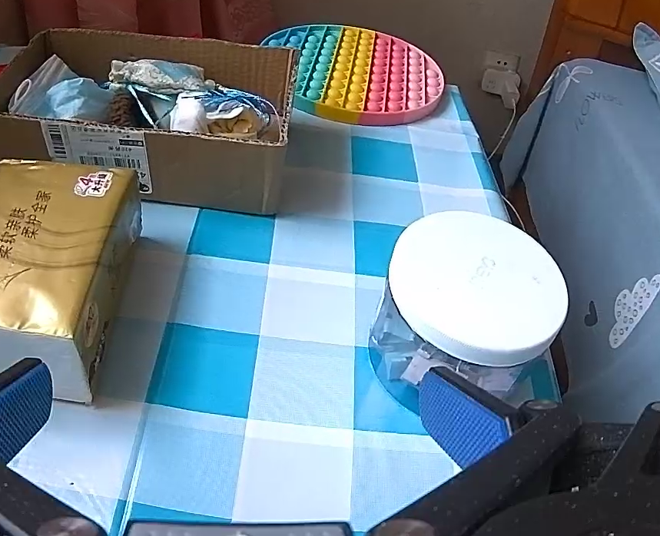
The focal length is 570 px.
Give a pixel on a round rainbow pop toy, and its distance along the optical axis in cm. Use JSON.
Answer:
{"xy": [362, 72], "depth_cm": 55.9}

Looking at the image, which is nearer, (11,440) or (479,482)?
(479,482)

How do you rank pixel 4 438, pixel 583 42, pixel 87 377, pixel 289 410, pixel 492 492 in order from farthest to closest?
pixel 583 42 → pixel 289 410 → pixel 87 377 → pixel 4 438 → pixel 492 492

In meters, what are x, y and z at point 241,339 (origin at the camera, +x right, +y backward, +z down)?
(-0.050, -0.326, 0.041)

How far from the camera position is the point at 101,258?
10.83 inches

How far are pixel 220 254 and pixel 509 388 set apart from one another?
200 millimetres

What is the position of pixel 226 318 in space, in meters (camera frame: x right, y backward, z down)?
(-0.061, -0.335, 0.030)

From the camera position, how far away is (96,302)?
0.889 ft

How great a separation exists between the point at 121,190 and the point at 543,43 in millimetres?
1087

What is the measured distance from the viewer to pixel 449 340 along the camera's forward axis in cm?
26.2

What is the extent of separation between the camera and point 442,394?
0.416 ft

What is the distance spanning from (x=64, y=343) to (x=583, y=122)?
943mm

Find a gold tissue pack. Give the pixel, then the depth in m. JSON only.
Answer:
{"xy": [35, 261], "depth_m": 0.261}

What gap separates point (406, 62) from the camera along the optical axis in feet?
1.934

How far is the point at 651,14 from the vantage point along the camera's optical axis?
3.126 feet

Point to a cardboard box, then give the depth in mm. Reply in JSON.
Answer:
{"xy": [181, 168], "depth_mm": 369}

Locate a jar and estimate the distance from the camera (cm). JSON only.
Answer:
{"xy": [467, 311], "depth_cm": 27.2}

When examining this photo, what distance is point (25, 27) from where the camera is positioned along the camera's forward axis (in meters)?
0.675

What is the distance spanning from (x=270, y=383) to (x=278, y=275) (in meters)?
0.082

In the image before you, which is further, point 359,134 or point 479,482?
point 359,134

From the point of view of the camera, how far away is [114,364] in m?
0.298
